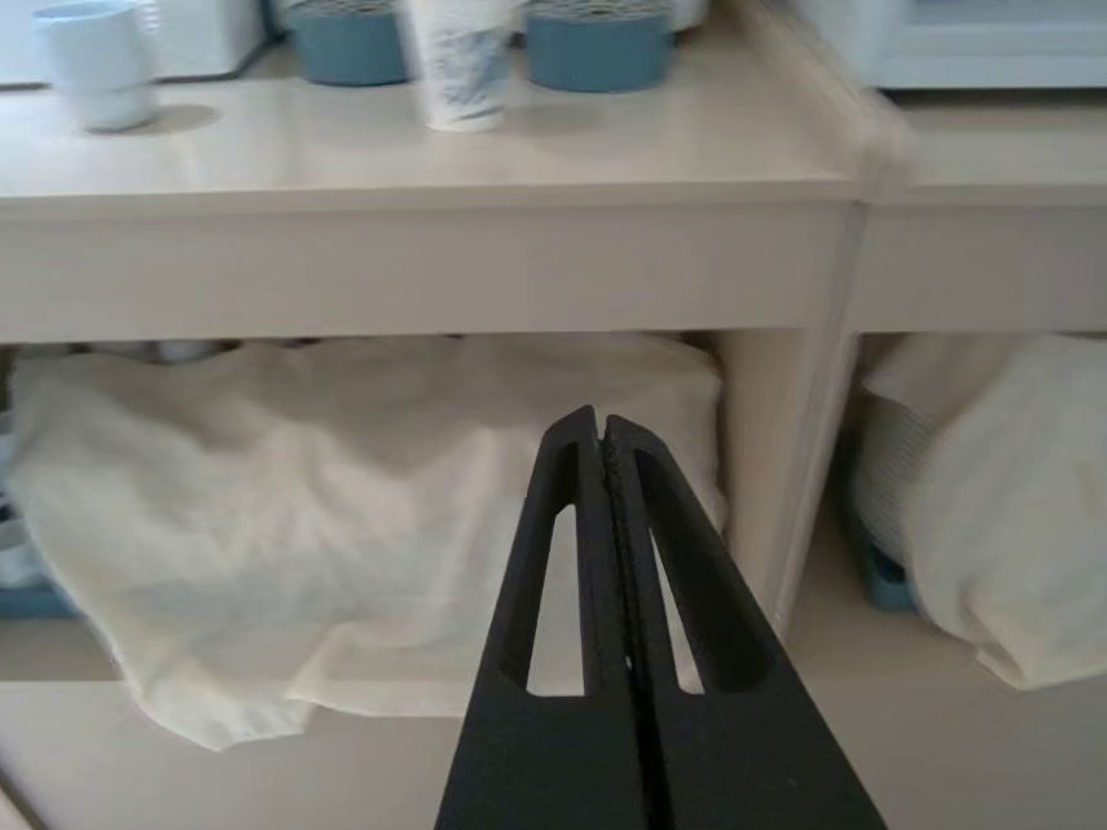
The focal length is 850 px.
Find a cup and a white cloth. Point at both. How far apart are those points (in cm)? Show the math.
Cup: at (92, 40), depth ≈ 56.5 cm
White cloth: at (264, 490), depth ≈ 80.2 cm
Offset in the image plane ≈ 31.1 cm
Depth offset = 80.2 - 56.5 = 23.7 cm
Straight-line distance = √(offset in the image plane² + depth offset²) = √(31.1² + 23.7²) = 39.1 cm
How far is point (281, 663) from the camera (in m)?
0.839
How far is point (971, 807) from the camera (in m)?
0.964
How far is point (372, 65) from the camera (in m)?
0.670
